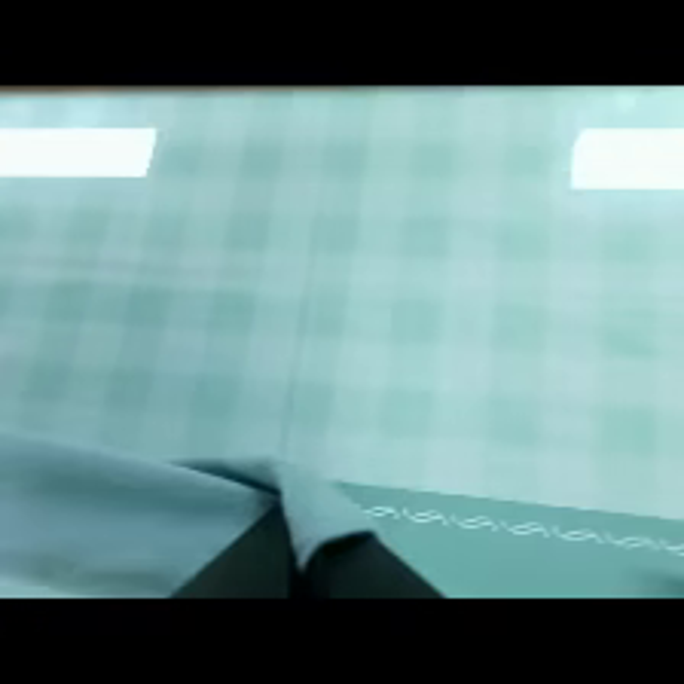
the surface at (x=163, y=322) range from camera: 24.6 in.
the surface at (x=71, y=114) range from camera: 28.3 in.
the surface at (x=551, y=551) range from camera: 19.5 in.
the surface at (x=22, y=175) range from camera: 27.8 in.
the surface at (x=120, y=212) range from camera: 26.5 in.
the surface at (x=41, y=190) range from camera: 27.5 in.
